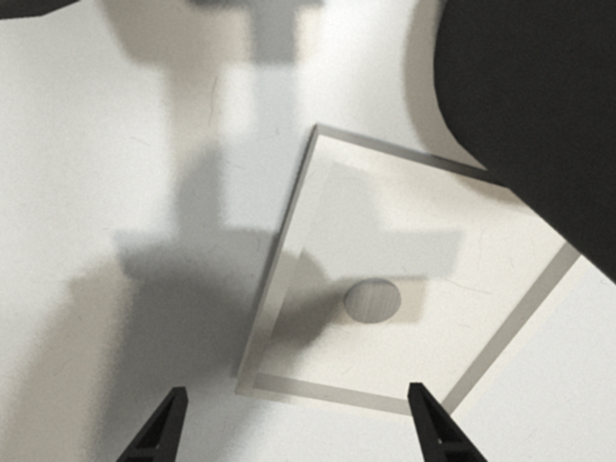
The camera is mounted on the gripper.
Prompt: How far away does the coin at (372, 300) sit from the point where this was shot?
(A) 27.2 centimetres
(B) 15.6 centimetres
Response: B

Prompt: Which is at less depth: the surface at (109, 248) or the surface at (510, 138)?
(A) the surface at (109, 248)
(B) the surface at (510, 138)
Response: B

Prompt: Tell me: the tray at (436, 267) or the surface at (102, 444), which is nearer the camera?
(A) the tray at (436, 267)
(B) the surface at (102, 444)
Response: A

